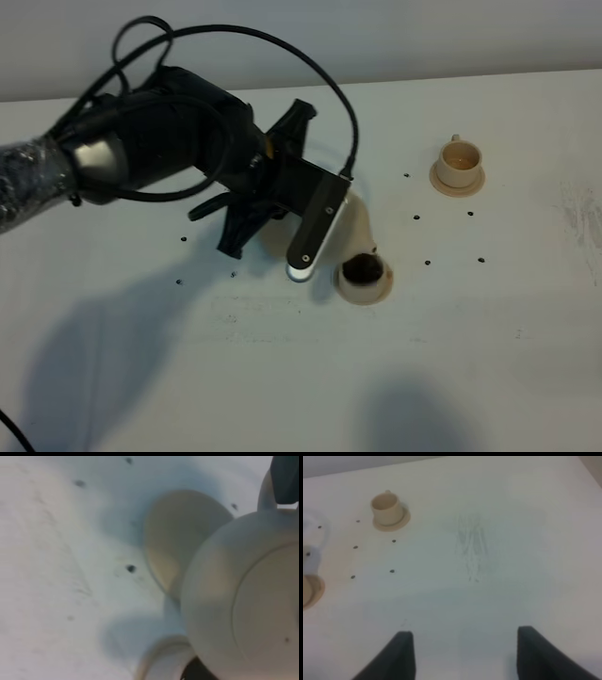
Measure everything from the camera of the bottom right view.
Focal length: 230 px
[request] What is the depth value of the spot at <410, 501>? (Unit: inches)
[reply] 23.3in.
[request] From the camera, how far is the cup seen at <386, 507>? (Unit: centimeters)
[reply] 53.8cm.
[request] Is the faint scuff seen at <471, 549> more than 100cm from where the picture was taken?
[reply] No.
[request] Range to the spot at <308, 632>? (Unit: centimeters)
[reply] 38.5cm.
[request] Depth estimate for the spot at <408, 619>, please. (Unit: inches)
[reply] 15.3in.
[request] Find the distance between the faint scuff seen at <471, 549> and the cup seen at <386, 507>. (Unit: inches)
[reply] 8.8in.
